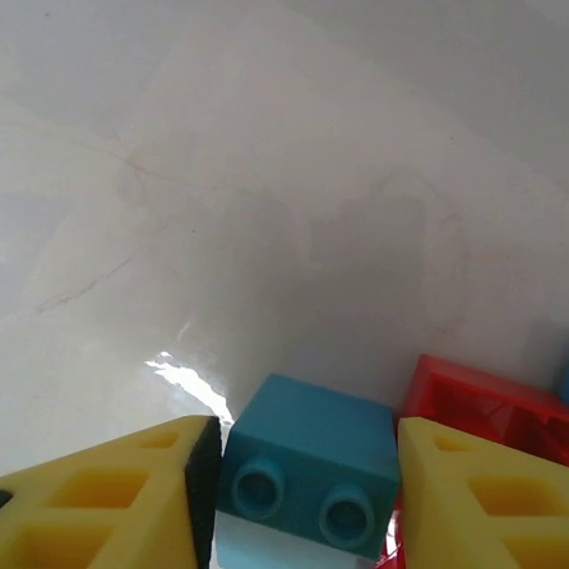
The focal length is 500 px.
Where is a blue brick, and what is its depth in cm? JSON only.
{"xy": [310, 472], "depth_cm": 8.1}
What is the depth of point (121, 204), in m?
0.132
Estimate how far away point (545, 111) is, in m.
0.118
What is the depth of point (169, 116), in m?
0.129
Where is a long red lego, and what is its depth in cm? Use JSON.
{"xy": [514, 415], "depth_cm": 10.6}
